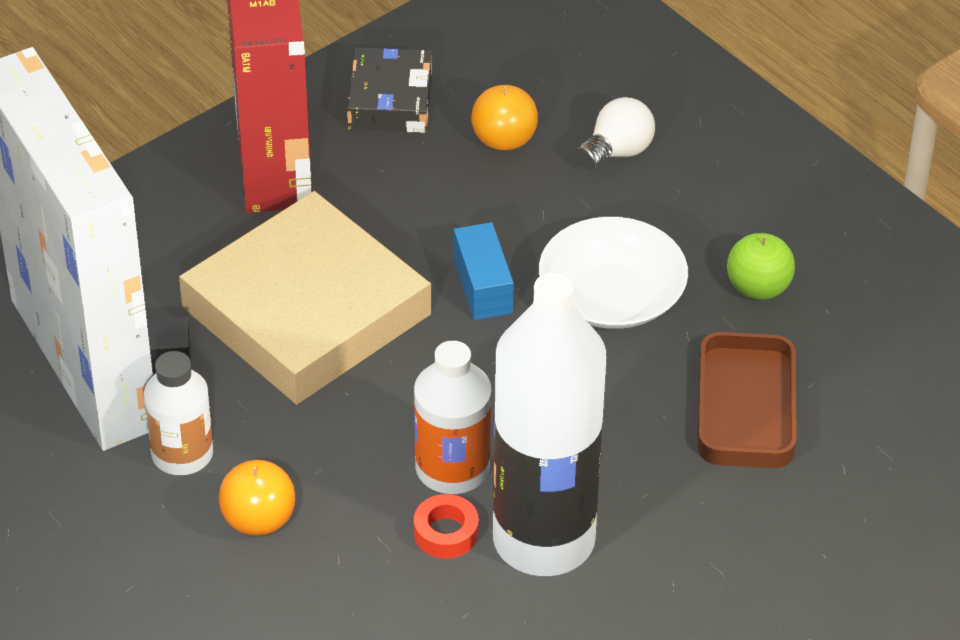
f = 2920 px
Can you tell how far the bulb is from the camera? 2.77 metres
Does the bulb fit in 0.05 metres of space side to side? No
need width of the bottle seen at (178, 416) 0.05 metres
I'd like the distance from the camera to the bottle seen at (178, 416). 2.48 metres
